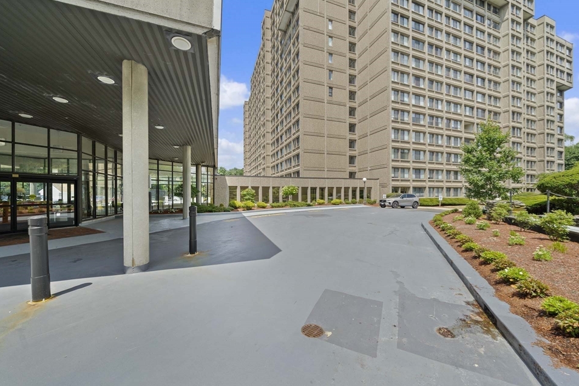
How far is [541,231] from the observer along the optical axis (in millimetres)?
8827

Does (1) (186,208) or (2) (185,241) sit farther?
(1) (186,208)

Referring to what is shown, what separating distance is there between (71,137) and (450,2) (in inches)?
2229

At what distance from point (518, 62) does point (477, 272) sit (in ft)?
216

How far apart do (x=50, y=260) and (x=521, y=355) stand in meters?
9.96

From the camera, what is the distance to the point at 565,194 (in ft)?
31.5

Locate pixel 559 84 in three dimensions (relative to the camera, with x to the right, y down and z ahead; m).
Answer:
(63.63, -25.47, 56.66)

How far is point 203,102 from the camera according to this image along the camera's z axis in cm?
869

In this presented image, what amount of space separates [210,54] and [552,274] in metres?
8.52

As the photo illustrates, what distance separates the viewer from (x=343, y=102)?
4203 cm

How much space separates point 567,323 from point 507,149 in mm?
15689

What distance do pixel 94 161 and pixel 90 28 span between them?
42.3ft

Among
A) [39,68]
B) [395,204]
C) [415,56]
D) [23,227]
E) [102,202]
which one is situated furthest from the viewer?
[415,56]

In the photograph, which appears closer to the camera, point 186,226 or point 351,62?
point 186,226

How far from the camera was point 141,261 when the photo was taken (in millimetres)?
6034

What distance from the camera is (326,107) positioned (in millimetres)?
40114

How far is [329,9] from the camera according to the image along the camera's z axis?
135 ft

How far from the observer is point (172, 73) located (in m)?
6.46

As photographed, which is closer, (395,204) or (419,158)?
(395,204)

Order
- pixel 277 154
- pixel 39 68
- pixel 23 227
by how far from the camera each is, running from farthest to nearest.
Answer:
pixel 277 154, pixel 23 227, pixel 39 68

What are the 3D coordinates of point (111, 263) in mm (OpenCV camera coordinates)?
(-4691, 1863, 6564)

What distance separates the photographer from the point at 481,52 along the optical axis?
44729 mm

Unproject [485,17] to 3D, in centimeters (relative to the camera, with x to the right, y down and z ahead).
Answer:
(3686, -3287, 4566)
